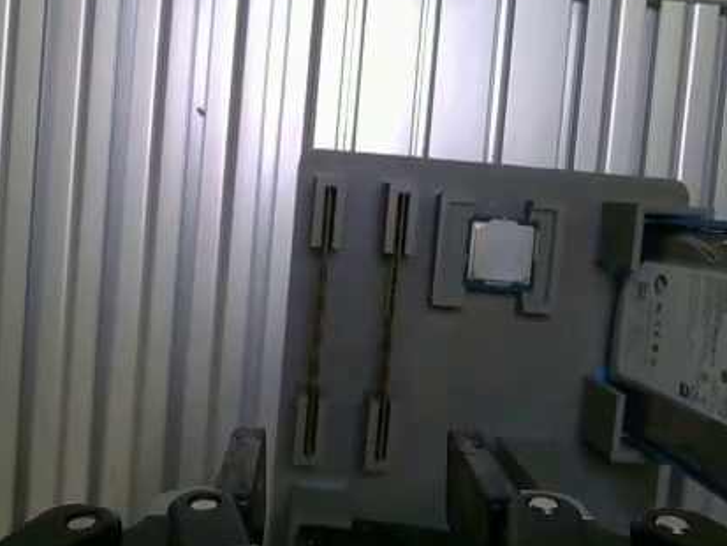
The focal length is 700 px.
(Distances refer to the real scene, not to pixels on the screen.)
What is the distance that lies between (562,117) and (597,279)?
8.7cm

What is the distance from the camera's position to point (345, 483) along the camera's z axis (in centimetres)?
37.7

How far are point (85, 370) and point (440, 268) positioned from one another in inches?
7.68

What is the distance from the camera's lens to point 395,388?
374mm

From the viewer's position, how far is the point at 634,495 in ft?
1.290

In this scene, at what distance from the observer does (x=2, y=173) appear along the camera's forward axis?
348mm

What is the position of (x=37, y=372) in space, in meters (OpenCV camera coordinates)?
(-0.174, 0.053, 0.361)

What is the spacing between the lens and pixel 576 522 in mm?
102

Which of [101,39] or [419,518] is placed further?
[419,518]

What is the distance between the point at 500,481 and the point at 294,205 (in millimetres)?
259

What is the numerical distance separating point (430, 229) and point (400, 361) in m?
0.071

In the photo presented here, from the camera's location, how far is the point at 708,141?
38.2cm

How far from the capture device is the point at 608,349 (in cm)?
38.1

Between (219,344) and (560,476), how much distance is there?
0.195 metres

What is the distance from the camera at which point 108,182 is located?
0.354 meters

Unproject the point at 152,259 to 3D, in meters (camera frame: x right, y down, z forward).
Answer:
(-0.112, -0.007, 0.361)

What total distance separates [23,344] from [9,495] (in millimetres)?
83

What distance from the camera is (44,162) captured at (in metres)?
0.350

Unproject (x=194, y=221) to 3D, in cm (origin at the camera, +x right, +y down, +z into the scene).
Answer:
(-8.9, -2.8, 36.1)

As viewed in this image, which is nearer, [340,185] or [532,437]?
[340,185]

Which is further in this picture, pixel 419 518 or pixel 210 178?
pixel 419 518
